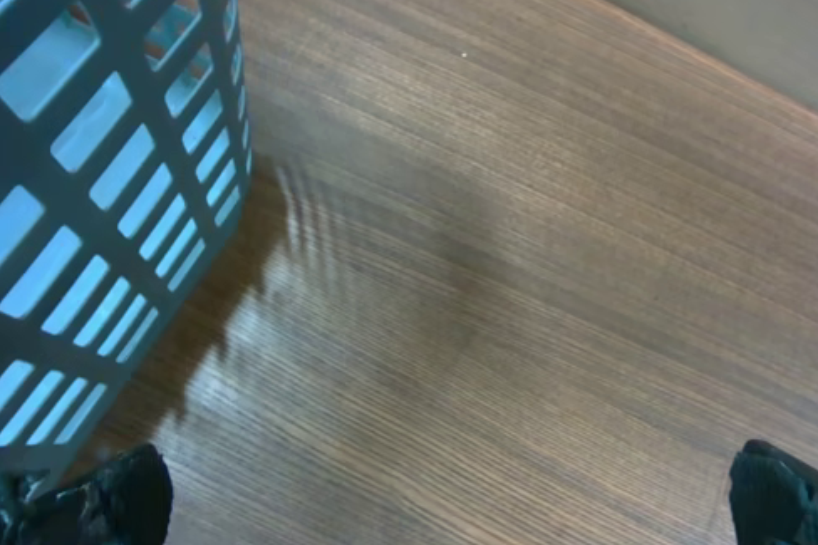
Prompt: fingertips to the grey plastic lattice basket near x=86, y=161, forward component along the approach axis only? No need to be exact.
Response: 7 centimeters.

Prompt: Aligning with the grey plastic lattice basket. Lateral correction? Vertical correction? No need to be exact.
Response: Left 10 centimeters and up 4 centimeters.

